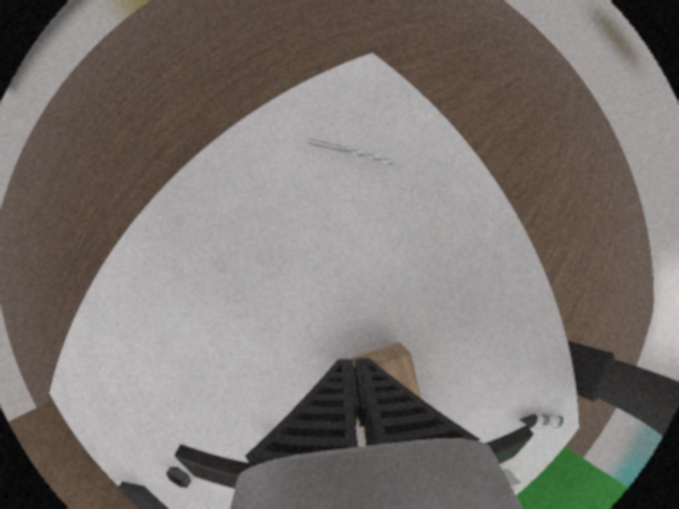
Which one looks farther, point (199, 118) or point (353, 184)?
point (199, 118)

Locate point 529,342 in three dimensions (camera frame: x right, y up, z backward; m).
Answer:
(0.188, -0.087, -0.161)

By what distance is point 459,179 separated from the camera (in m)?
0.162

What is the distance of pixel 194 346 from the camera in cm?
14.3

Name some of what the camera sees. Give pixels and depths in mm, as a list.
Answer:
- marker [537, 420]: 142 mm

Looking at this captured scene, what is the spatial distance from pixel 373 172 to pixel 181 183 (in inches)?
5.92

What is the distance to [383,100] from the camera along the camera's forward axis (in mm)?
161

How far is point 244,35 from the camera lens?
0.883m

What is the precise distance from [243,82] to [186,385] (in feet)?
4.157

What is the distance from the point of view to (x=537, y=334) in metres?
0.162

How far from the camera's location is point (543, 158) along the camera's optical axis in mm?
971

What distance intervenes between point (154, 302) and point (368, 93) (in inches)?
9.72

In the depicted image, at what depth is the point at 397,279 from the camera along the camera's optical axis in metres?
0.155

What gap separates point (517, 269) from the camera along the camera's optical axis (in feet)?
0.534

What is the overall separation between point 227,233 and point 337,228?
0.254 feet

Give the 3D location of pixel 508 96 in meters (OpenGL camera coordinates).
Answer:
(1.122, 1.052, -0.979)
